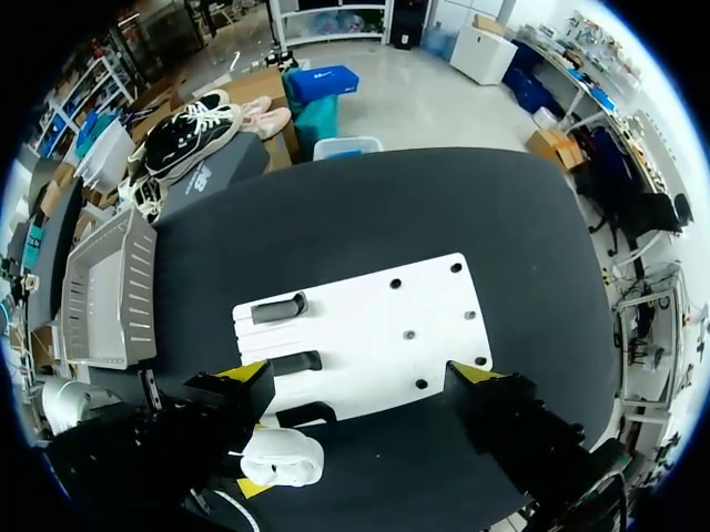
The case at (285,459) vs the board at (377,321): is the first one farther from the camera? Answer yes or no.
No
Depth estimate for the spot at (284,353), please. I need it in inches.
Roughly 9.9 in
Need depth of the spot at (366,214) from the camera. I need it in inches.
Roughly 11.7 in
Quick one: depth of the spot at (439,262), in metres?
Roughly 0.277 m
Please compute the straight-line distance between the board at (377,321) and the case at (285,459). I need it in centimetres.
Roughly 18.6 cm
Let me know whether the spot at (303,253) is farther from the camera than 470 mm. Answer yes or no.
No
